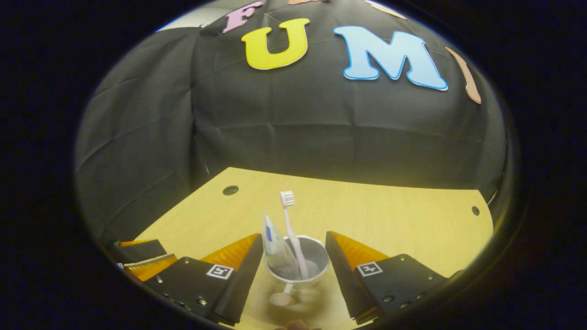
Depth to point (320, 173), please. approximately 55.6cm
Let me know the depth of point (412, 186). approximately 40.2cm
camera to point (413, 163) longer than camera to point (242, 130)? Yes or no? no
Find the depth of point (316, 151). approximately 52.6cm
How far away does point (244, 236) sit from the point where this was shot? approximately 27.5cm
Point (356, 252) — depth? approximately 9.4cm
Q: distance between point (320, 173) and point (413, 163)? approximately 35.3cm
